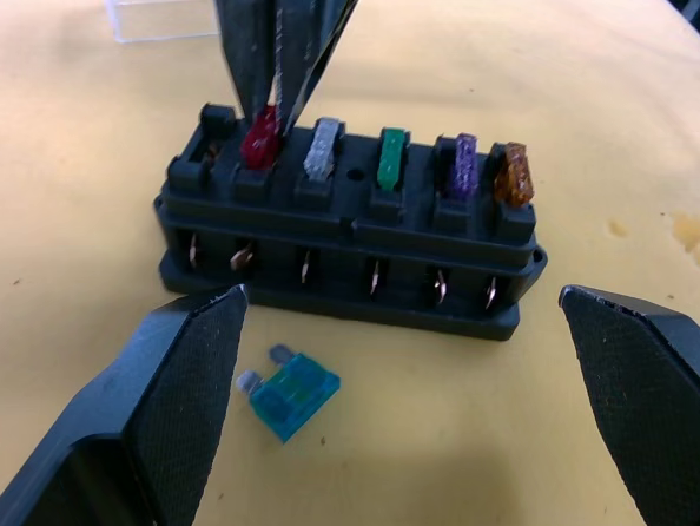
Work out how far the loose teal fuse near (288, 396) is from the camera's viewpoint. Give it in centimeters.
The loose teal fuse near (288, 396) sits about 11 centimeters away.
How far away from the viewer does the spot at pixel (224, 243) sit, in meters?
Around 0.12 meters.
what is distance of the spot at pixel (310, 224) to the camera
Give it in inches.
It's about 4 inches away.
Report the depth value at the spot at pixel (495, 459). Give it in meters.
0.11 meters from the camera.
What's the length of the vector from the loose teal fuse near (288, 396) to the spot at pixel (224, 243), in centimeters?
Looks like 4 centimeters.
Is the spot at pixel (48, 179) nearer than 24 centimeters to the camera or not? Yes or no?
yes
